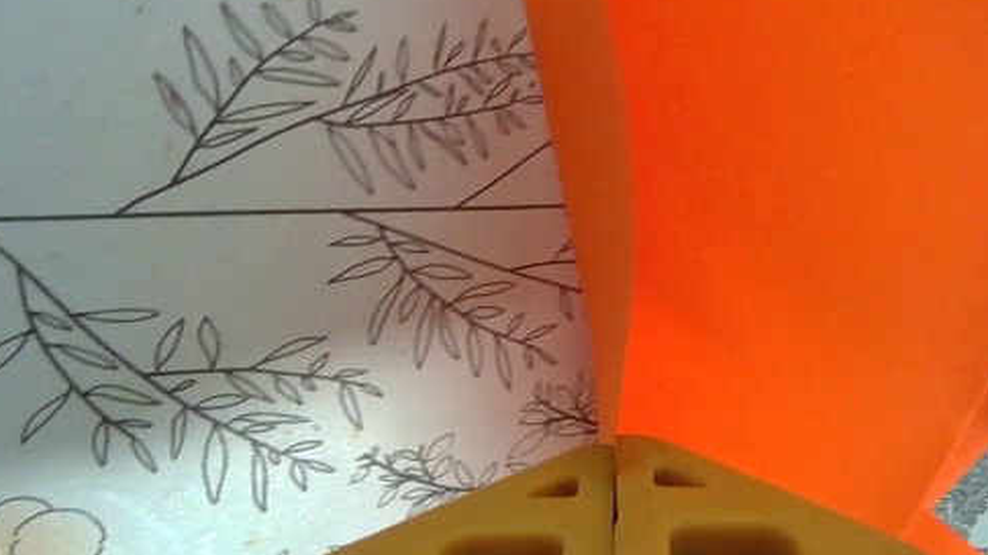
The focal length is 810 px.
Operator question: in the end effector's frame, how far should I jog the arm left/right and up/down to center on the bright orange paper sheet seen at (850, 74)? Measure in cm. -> right by 3.0 cm and up by 4.0 cm
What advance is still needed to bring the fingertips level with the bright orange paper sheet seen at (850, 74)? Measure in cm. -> 3.0 cm
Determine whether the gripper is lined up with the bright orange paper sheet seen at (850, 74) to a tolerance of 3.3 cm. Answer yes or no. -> no
